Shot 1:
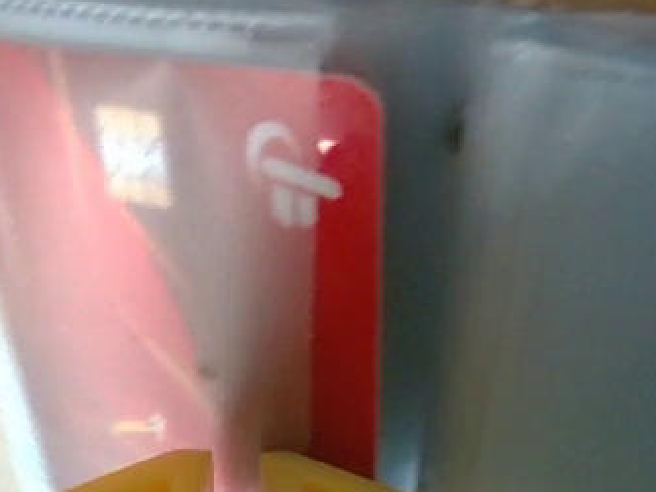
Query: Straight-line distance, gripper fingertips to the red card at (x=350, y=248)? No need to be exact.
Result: 4 cm
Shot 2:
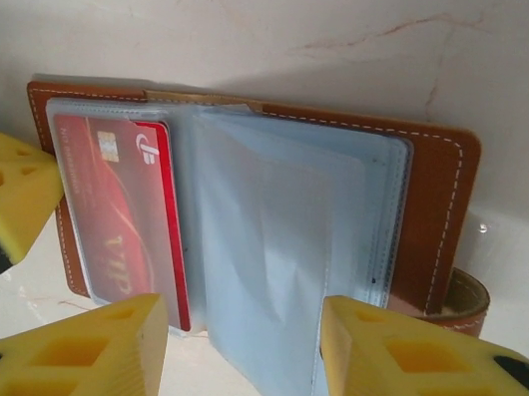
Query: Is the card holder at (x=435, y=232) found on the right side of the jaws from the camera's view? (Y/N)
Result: Y
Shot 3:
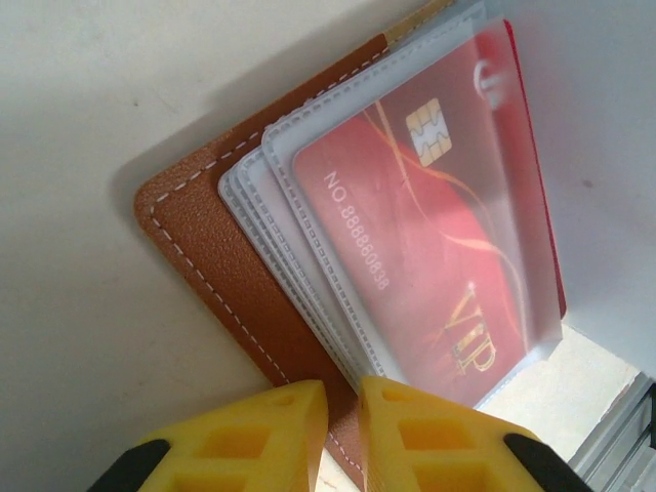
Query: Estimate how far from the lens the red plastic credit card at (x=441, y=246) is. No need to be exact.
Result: 10 cm
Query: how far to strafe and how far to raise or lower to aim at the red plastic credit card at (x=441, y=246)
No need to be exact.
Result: right 3 cm / up 3 cm
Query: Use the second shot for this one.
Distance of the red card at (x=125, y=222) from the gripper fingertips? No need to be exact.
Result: 7 cm
